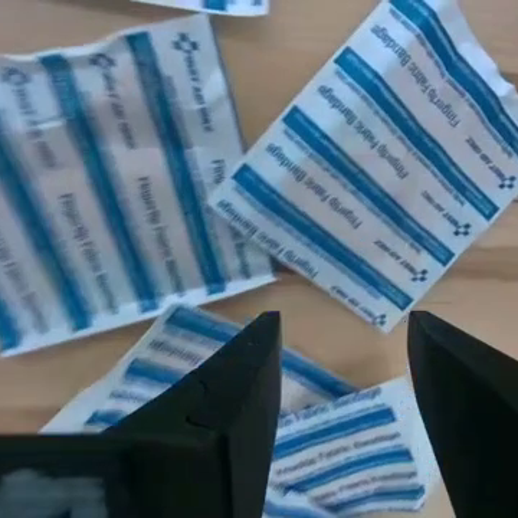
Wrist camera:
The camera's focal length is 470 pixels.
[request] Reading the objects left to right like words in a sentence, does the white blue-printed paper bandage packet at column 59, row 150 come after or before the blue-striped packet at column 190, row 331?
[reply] before
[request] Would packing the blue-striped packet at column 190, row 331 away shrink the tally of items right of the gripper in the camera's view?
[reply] no
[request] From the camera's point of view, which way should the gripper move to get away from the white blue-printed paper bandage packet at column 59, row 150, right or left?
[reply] right
